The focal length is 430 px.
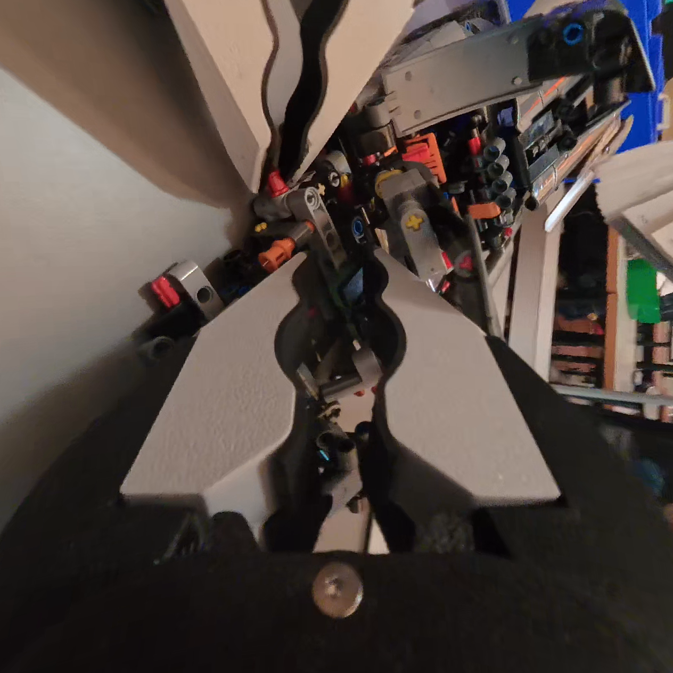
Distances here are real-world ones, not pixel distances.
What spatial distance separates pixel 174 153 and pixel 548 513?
0.132 meters

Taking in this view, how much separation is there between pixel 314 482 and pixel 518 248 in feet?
1.120

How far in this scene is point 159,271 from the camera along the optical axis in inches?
5.10

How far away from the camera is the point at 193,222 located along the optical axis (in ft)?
0.447

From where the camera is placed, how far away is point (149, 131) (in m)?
0.122

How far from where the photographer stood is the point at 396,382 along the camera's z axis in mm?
84

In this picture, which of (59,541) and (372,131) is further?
(372,131)

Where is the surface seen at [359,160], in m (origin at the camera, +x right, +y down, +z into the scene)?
(0.009, -0.067, 0.154)

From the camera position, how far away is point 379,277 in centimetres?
11.7

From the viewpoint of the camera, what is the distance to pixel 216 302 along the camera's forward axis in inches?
5.34

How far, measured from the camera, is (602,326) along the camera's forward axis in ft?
6.006

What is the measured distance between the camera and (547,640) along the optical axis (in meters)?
0.049

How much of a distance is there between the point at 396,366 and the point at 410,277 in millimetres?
32

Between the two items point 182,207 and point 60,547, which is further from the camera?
point 182,207

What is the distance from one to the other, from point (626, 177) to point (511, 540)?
0.553 feet

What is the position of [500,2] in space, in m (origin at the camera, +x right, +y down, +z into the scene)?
(0.089, -0.182, 0.212)
